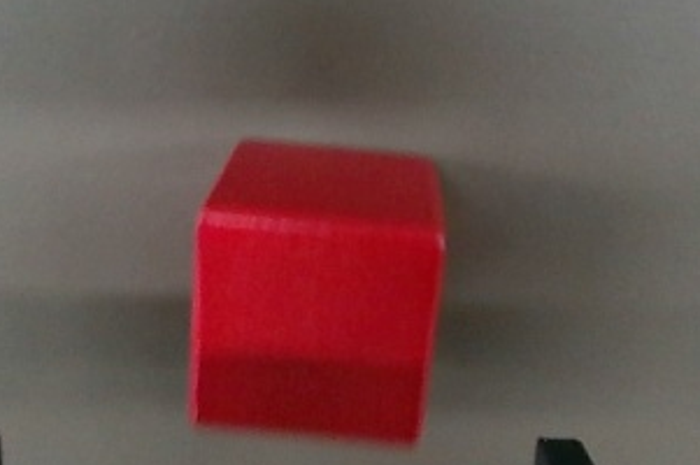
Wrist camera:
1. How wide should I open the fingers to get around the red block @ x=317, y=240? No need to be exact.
49 millimetres
